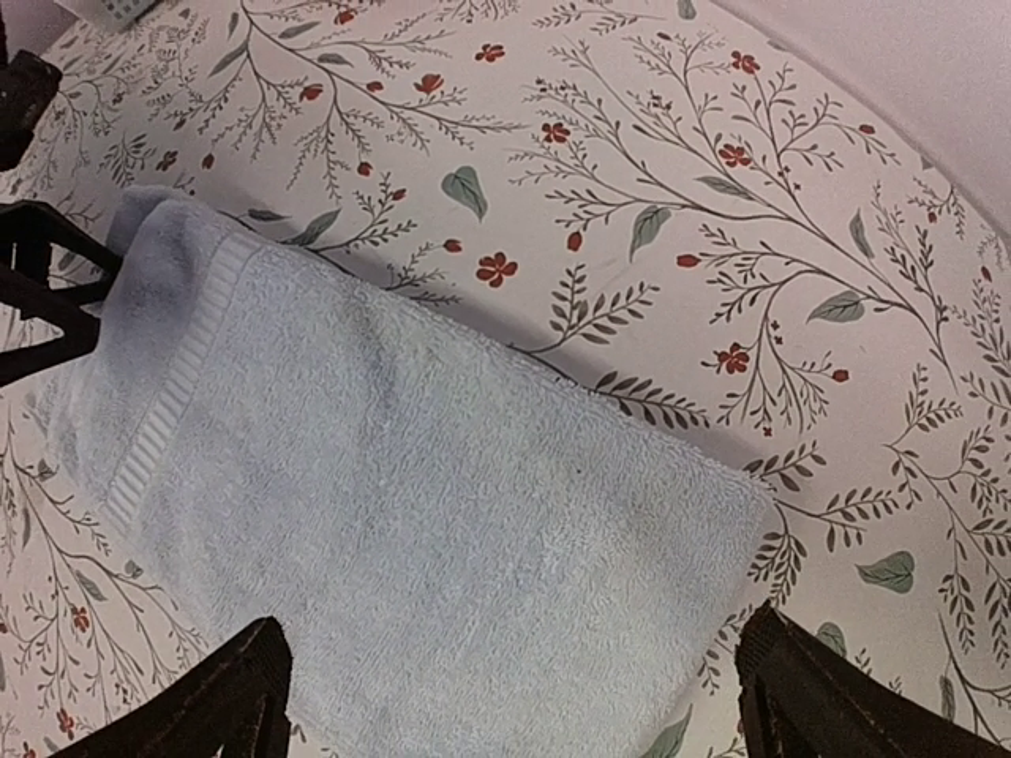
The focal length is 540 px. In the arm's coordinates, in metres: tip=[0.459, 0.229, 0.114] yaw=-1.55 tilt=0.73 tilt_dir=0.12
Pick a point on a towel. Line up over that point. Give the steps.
Towel: pixel (496, 567)
Where the gripper would land: (539, 590)
Error right in the image ~ -0.017 m
Error up in the image ~ 0.009 m
Image right, in the arm's axes = (cos(yaw), sin(yaw)) = (cos(-1.55), sin(-1.55)) = (0.021, -1.000)
Image up, in the arm's axes = (-sin(yaw), cos(yaw)) = (1.000, 0.021)
Move = error right * image right + error up * image up = -0.017 * (0.021, -1.000) + 0.009 * (1.000, 0.021) = (0.009, 0.017) m
Target = tip + move = (0.459, 0.229) + (0.009, 0.017) = (0.468, 0.246) m
Length of the move = sqrt(0.009**2 + 0.017**2) = 0.019 m
Lined up already (within 0.02 m)? 0.019 < 0.02, so yes
